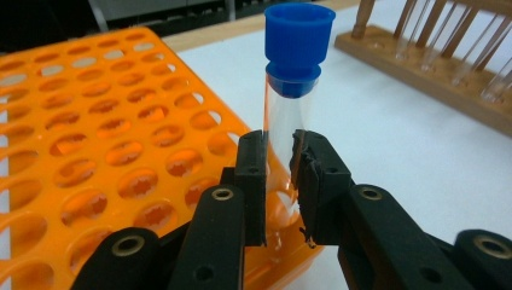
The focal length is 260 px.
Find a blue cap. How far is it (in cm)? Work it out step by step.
Position in the image: (306, 36)
Edges: (266, 50), (326, 50)
Size in the image = 326 - 266 = 60 px
Physical size ≈ 1.2 cm
Distance = focal length × physical size / size in the image = 260 × 1.2 / 60 = 5.2 cm
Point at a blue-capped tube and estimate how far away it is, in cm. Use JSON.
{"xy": [286, 48], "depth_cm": 5.3}
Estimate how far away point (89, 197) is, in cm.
11.3
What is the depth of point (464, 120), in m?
0.226
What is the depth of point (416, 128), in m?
0.218
